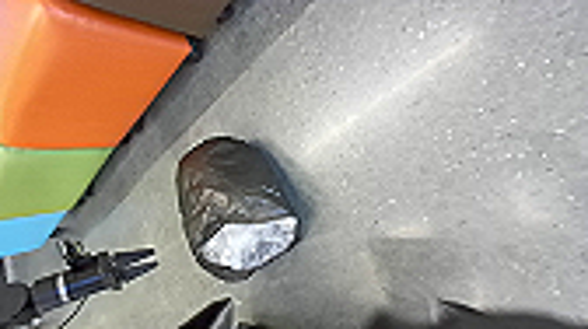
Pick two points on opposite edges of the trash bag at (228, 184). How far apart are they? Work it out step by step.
Actual size ≈ 34.2 cm
Edges: (213, 138), (256, 268)
Apparent size = sqrt((256 - 213)^2 + (268 - 138)^2) = 137 px
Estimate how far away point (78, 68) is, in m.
0.797
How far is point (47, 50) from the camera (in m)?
0.721
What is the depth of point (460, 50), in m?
0.576
